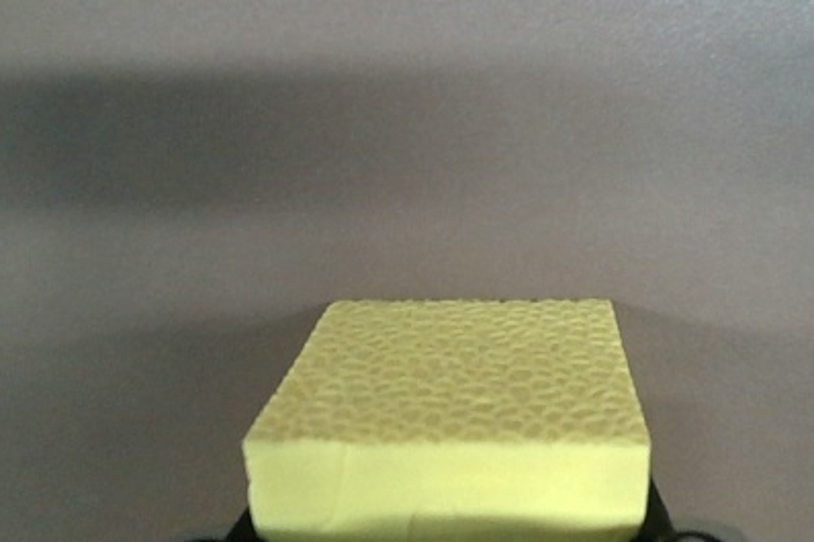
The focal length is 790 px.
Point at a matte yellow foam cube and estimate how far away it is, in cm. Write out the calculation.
Pixel: (446, 455)
Edges: (250, 485), (647, 485)
Size in the image = 647 − 250 = 397 px
Physical size ≈ 5.7 cm
Depth = focal length × physical size / size in the image = 790 × 5.7 / 397 = 11.3 cm
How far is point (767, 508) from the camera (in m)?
0.182
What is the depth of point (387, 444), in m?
0.111
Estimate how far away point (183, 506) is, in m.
0.180
